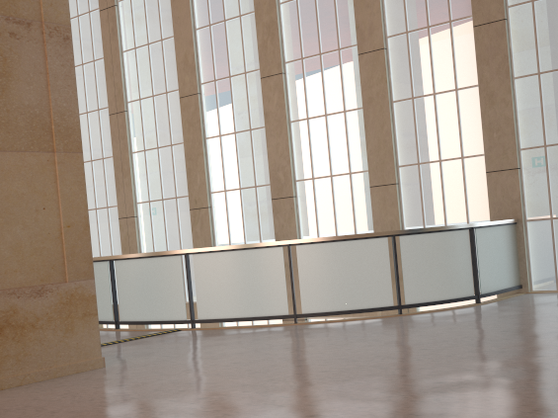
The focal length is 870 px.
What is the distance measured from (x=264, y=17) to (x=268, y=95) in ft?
7.27

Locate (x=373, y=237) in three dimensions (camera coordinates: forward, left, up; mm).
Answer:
(18197, -1958, -599)

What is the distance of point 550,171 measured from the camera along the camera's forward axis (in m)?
20.5

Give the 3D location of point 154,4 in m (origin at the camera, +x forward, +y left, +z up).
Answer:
(28.11, 3.98, 6.52)

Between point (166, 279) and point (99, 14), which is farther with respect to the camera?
point (99, 14)

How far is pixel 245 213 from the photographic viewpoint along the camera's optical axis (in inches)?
1027

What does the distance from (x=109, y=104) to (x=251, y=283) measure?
1305 cm

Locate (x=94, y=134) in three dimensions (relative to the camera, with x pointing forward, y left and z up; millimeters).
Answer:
(30100, 6384, 2555)

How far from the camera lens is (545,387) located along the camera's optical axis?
9.42m

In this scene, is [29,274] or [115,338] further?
[115,338]

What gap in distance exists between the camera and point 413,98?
887 inches

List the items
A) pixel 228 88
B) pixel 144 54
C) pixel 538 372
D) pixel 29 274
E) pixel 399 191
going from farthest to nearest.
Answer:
pixel 144 54, pixel 228 88, pixel 399 191, pixel 29 274, pixel 538 372

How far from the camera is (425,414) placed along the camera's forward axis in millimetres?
8593

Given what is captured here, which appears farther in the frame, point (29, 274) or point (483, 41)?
point (483, 41)

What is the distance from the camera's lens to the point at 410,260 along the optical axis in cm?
1834

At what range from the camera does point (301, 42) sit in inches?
970

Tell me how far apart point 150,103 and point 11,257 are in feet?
52.4

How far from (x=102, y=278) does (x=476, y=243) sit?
876cm

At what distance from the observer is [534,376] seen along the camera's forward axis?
10.2 metres

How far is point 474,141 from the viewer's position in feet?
70.9

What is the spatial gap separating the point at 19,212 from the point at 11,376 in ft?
8.04

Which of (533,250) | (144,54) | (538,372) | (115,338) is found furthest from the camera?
(144,54)

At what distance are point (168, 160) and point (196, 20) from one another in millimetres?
4447
